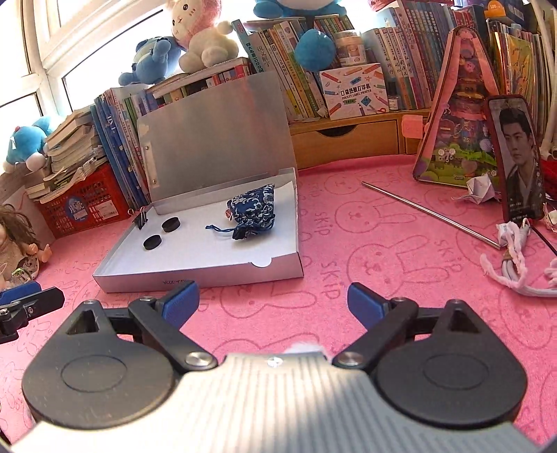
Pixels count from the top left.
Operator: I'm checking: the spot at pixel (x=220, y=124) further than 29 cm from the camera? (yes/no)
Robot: yes
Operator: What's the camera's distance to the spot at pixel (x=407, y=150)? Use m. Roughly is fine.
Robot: about 0.43 m
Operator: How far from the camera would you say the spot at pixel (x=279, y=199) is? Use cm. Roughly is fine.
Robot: about 41 cm
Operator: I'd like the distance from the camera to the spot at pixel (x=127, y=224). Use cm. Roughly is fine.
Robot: about 52 cm
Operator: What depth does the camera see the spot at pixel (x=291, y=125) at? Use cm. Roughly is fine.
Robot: about 47 cm
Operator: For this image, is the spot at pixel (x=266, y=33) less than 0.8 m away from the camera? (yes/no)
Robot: yes
